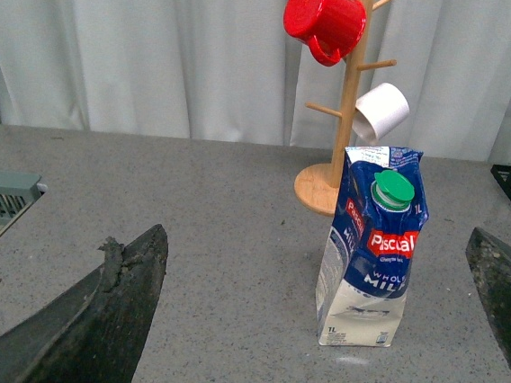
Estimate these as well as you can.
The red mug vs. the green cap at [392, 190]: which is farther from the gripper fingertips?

the red mug

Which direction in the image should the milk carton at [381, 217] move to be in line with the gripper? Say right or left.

left

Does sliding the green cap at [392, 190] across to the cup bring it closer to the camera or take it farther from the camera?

farther

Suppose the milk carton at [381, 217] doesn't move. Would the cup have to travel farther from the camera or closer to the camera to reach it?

closer

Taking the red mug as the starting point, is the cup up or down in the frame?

down

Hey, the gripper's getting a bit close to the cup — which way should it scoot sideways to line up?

right

